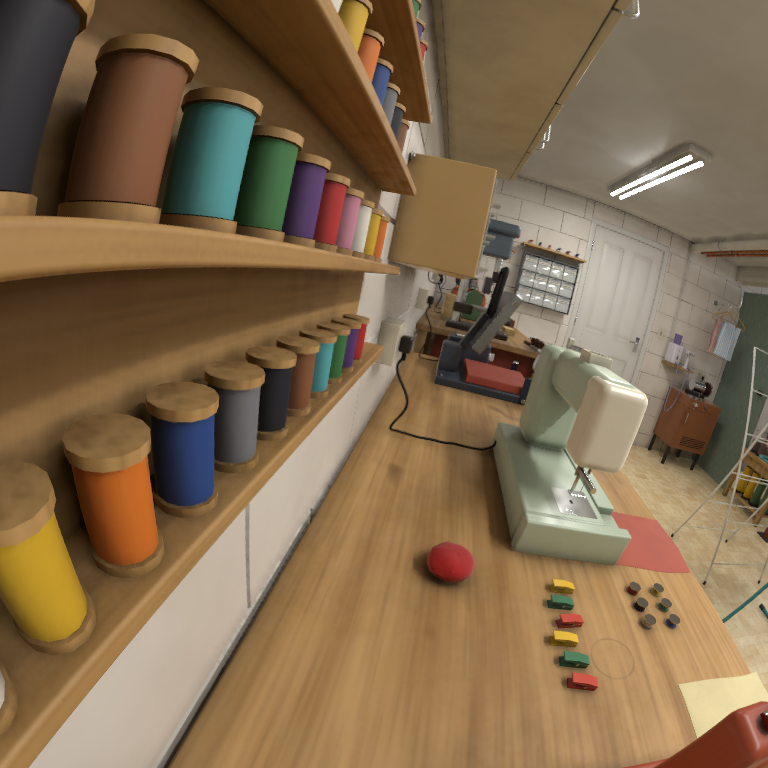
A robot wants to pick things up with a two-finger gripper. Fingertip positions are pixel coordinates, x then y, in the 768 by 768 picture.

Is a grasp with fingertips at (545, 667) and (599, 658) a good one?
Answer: Yes

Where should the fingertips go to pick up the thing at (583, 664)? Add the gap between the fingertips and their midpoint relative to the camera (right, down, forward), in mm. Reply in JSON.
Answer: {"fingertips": [[542, 658], [603, 665]], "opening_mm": 82, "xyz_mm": [214, 314, 309]}

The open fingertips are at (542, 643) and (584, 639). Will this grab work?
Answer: Yes

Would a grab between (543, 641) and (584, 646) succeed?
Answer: Yes

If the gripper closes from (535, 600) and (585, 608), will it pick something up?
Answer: Yes

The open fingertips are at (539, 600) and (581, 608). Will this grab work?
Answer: Yes

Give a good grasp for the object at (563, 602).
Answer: [[538, 601], [582, 606]]

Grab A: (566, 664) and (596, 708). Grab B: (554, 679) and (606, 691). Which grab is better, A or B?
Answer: B

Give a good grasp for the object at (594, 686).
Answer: [[551, 686], [609, 681]]

